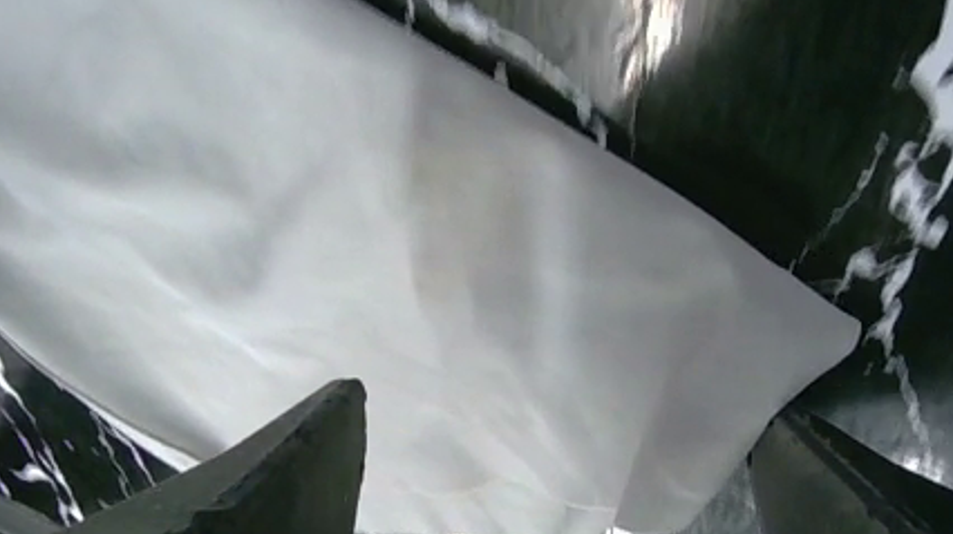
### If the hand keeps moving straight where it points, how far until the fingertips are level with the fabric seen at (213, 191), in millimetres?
around 48 mm

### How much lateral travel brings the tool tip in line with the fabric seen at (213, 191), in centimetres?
left 6.8 cm

